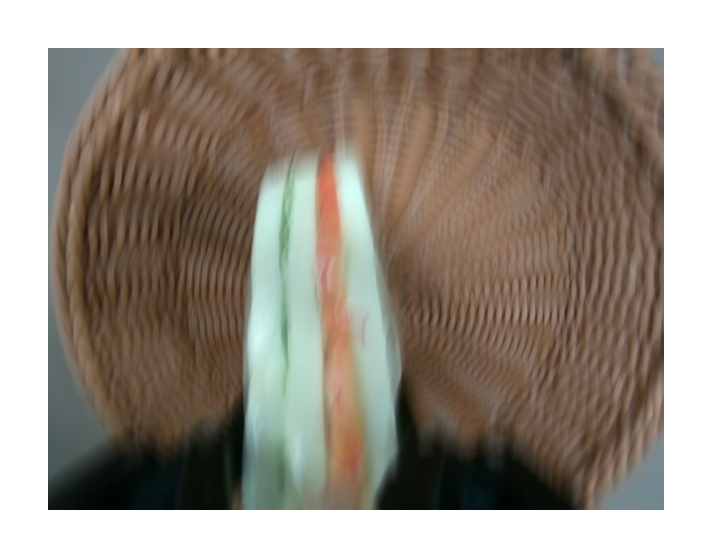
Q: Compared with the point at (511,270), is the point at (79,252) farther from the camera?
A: no
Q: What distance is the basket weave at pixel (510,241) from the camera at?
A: 19.5 cm
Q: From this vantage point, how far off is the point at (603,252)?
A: 18.3 cm
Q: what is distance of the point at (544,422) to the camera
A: 20.7 cm
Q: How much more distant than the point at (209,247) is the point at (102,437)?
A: 4.8 cm
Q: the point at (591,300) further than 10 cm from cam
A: yes
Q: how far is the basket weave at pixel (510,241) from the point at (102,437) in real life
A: 29.2 cm
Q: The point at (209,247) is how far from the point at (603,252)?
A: 20.6 cm
